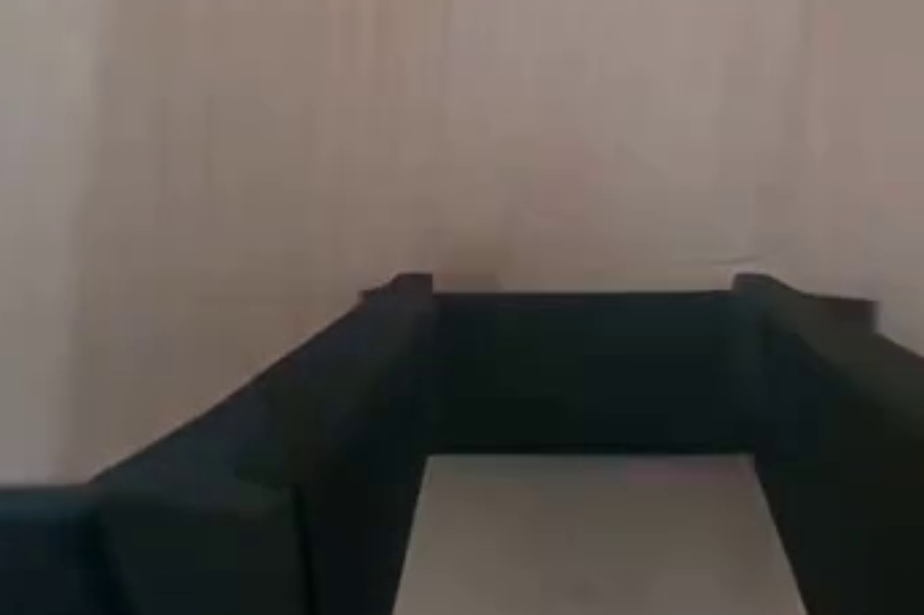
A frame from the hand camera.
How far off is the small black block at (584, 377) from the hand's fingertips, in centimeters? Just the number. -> 0.4
